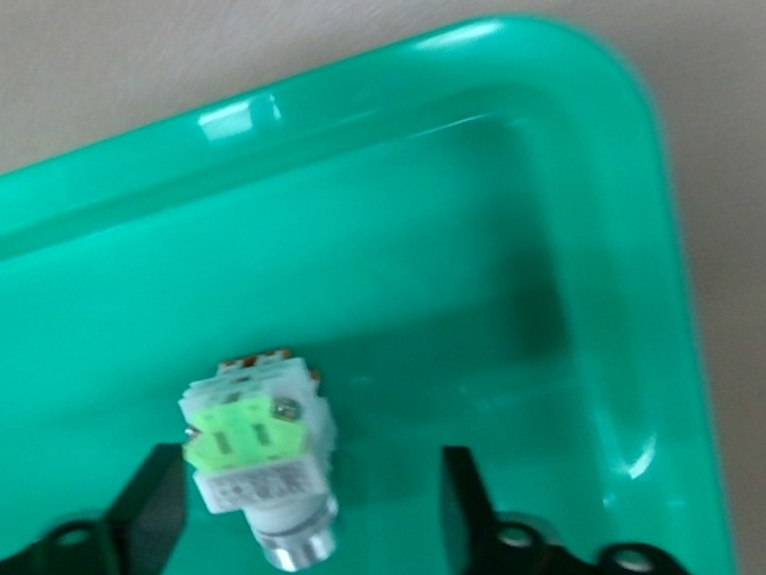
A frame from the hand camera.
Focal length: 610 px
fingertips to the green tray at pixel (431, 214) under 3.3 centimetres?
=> No
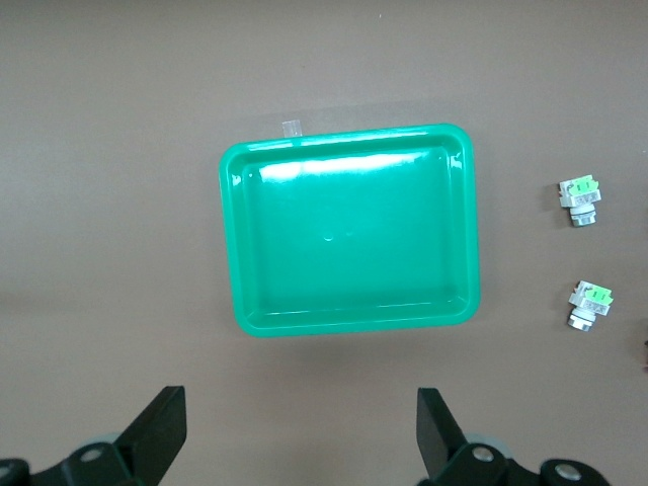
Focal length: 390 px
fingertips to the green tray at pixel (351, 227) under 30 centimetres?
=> No
